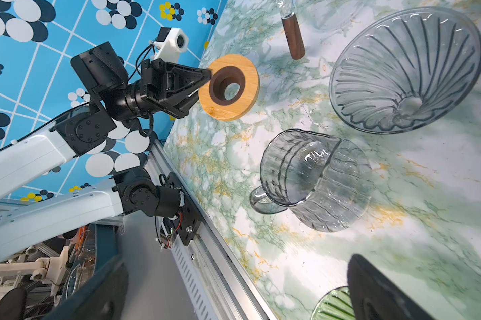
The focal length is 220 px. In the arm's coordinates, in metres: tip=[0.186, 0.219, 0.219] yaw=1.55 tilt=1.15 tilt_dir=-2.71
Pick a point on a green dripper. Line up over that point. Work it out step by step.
Green dripper: at (331, 319)
Spot straight below the gripper: (382, 266)
Error right in the picture ≈ -0.032 m
Error up in the picture ≈ -0.037 m
Picture right, in the arm's axes = (cos(yaw), sin(yaw)) = (cos(1.55), sin(1.55)) = (0.021, 1.000)
Picture up, in the arm's axes = (-sin(yaw), cos(yaw)) = (-1.000, 0.021)
Move = error right * picture right + error up * picture up = -0.032 * (0.021, 1.000) + (-0.037) * (-1.000, 0.021) = (0.036, -0.033) m
New position = tip + move = (0.186, 0.219) + (0.036, -0.033) = (0.222, 0.186) m
Distance to move = sqrt(0.036^2 + (-0.033)^2) = 0.049 m
Lined up before the move (within 0.02 m)? 0.049 >= 0.02, so no
